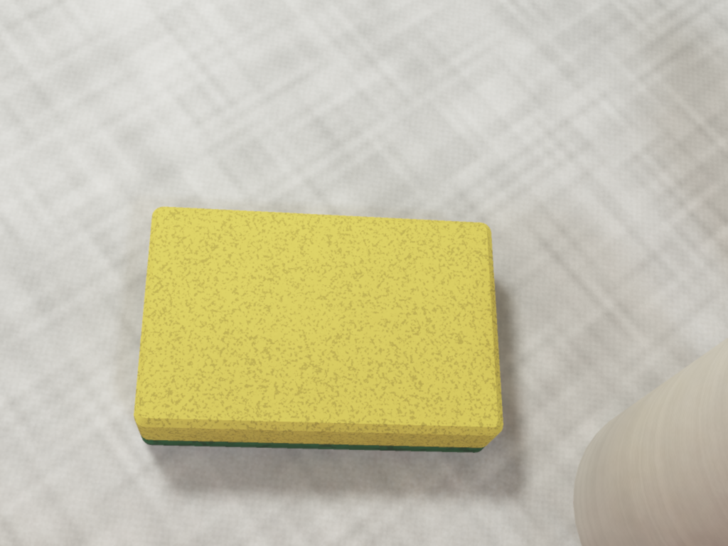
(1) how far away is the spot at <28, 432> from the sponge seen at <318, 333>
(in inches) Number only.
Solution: 3.5
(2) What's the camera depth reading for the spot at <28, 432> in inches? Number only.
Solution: 11.1
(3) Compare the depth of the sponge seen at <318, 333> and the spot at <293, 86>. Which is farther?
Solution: spot at <293, 86>
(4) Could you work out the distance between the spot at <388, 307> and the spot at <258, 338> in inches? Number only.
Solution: 1.5
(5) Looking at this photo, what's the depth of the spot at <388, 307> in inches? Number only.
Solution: 11.1
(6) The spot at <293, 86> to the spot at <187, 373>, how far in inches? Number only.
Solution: 4.7
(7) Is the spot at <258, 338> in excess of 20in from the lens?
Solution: Nope.
